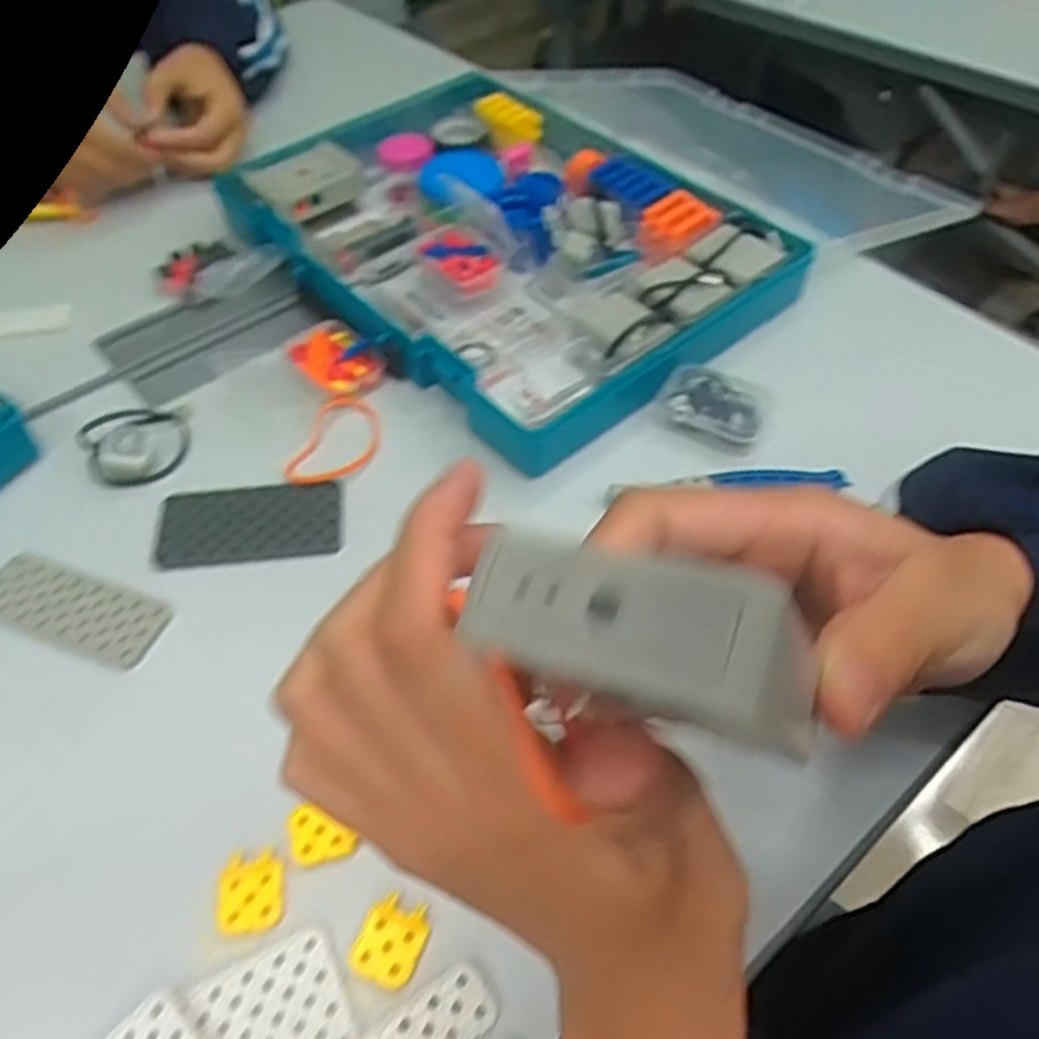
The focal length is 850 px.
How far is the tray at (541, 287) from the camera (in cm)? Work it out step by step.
Opposite edges: (215, 181), (811, 264)
True size ≈ 42.4 cm
Size in the image = √((811 − 215)² + (264 − 181)²) = 602 px
Distance = focal length × true size ÷ size in the image = 850 × 42.4 ÷ 602 = 59.9 cm
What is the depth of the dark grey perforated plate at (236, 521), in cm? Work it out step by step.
Opposite edges: (157, 534), (341, 516)
True size ≈ 10.1 cm
Size in the image = √((341 − 157)² + (534 − 516)²) = 185 px
Distance = focal length × true size ÷ size in the image = 850 × 10.1 ÷ 185 = 46.4 cm
